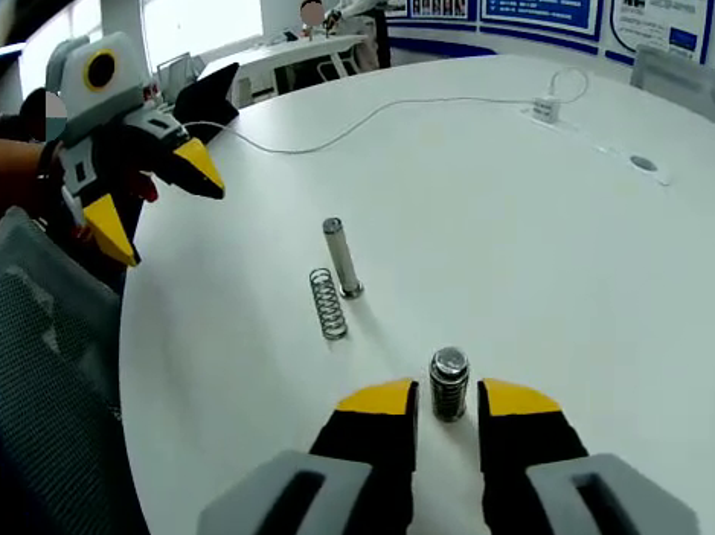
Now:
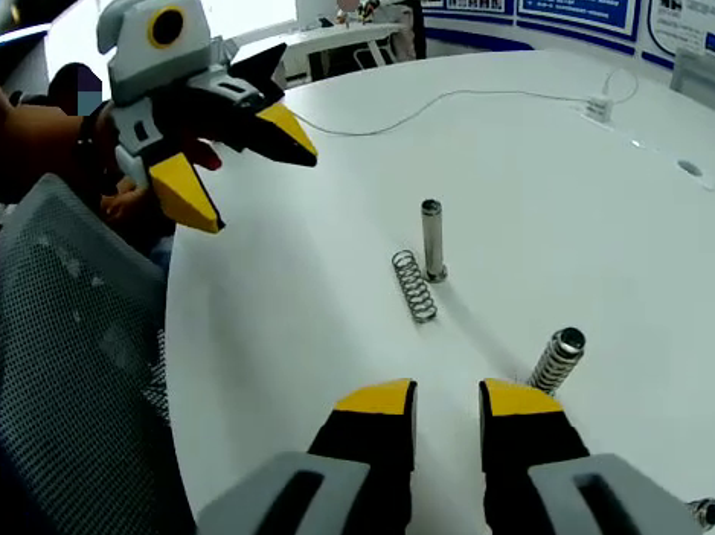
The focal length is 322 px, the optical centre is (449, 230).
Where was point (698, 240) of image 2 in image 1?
[647, 239]
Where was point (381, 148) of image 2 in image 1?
[319, 164]
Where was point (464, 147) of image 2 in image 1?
[399, 158]
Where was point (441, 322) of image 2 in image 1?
[353, 339]
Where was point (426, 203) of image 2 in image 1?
[328, 221]
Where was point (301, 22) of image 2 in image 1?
[266, 36]
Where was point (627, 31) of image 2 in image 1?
[590, 31]
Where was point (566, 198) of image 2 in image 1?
[498, 205]
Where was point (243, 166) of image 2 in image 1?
hidden
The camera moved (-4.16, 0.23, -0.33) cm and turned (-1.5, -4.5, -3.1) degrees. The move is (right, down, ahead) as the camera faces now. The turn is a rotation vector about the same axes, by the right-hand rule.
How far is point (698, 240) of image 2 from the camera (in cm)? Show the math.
Same point in image 1: (647, 239)
Lens distortion: too large to triangulate
Depth ≈ 24.2 cm
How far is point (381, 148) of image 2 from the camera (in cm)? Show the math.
Same point in image 1: (319, 164)
Lens distortion: too large to triangulate
Depth ≈ 36.5 cm
